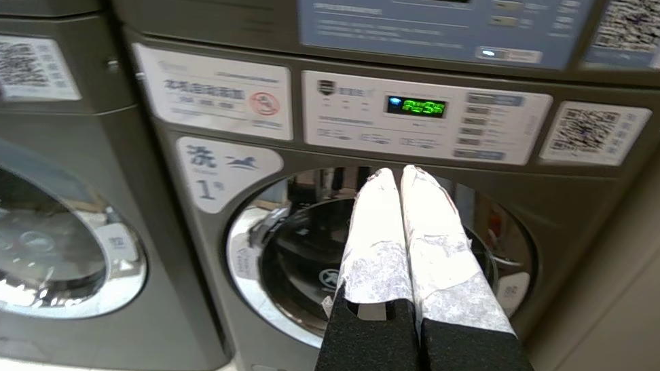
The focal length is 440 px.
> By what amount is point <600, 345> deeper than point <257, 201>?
~13.0 cm.
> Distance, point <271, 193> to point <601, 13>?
~45.9 cm.
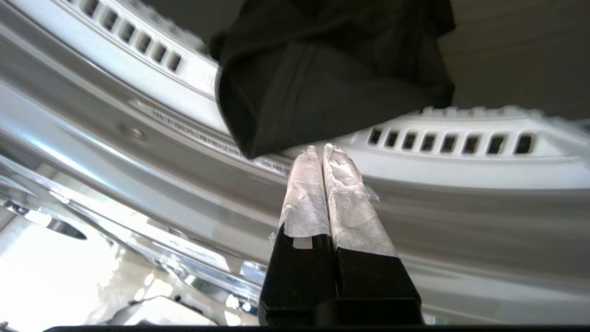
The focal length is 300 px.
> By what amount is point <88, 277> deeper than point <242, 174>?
~114.0 cm.
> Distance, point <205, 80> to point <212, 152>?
~4.4 cm.
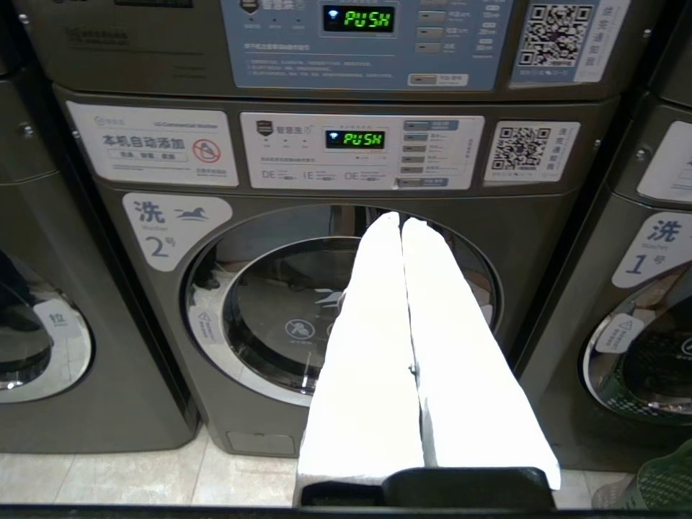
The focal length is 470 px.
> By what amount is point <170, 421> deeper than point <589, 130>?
~58.0 cm.
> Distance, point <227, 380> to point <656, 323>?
~79.3 cm.
